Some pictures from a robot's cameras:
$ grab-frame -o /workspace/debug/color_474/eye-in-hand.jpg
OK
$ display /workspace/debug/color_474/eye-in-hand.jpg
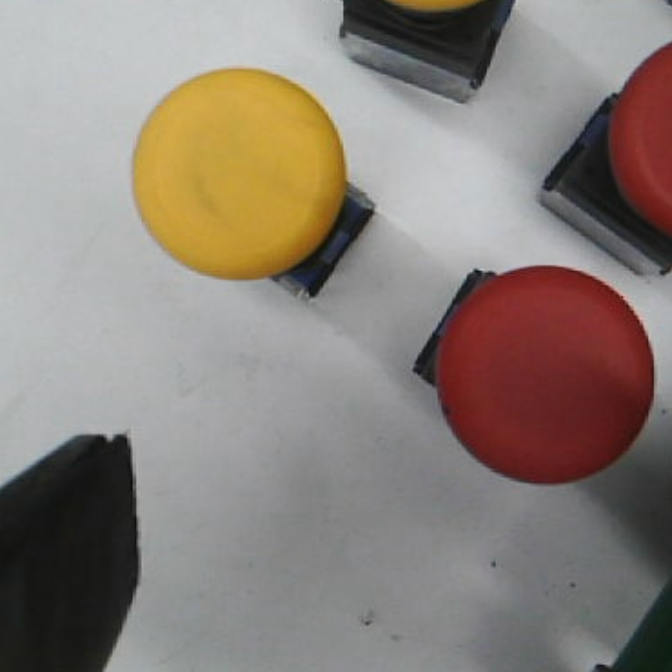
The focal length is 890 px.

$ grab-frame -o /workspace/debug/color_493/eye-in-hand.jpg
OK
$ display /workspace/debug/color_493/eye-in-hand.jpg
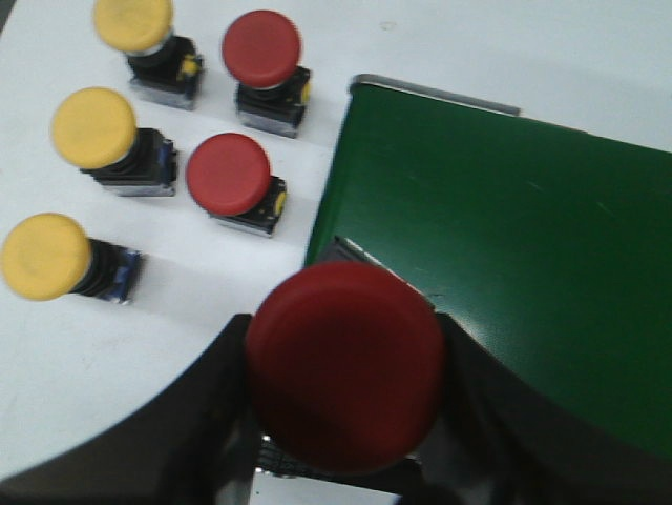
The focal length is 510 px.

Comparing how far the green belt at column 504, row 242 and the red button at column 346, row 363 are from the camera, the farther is the green belt.
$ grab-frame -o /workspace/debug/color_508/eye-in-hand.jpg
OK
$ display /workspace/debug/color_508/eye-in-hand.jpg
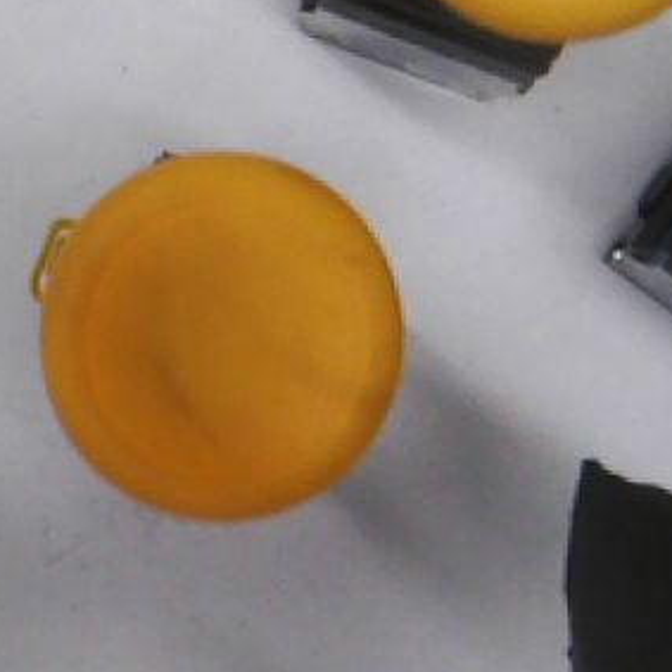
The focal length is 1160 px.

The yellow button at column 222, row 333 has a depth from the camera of 11.9 cm.
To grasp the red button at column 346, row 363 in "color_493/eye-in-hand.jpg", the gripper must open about 3.7 cm.
